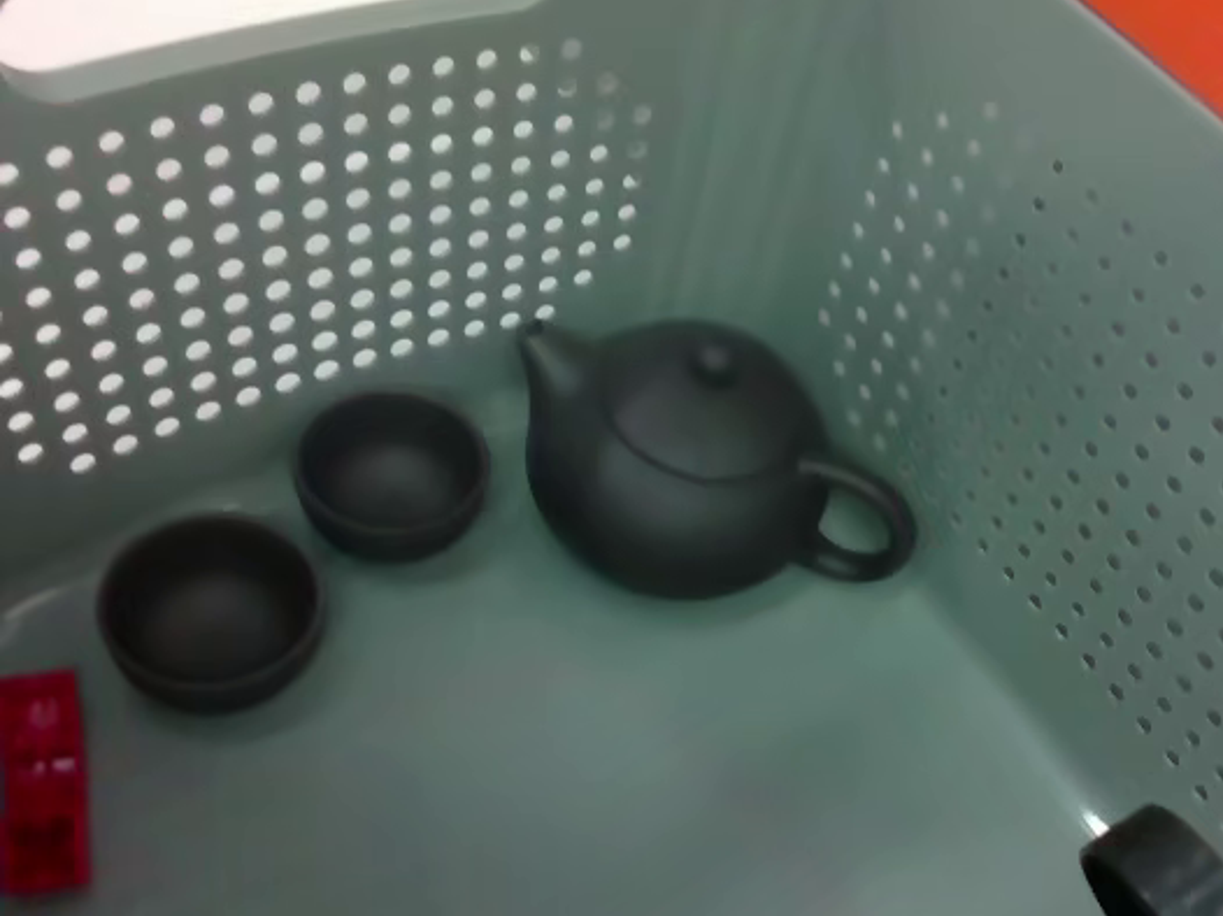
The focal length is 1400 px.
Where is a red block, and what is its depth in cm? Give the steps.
Position in the image: (40, 777)
Edges: (45, 673), (45, 896)
Size in the image = 896 - 673 = 223 px
Actual size: about 5.1 cm
Distance = focal length * actual size / size in the image = 1400 * 5.1 / 223 = 32.0 cm
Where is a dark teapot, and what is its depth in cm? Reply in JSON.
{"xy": [677, 468], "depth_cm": 35.0}
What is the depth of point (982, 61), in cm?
31.3
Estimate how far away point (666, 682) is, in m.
0.364
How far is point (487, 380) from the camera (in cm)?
38.3
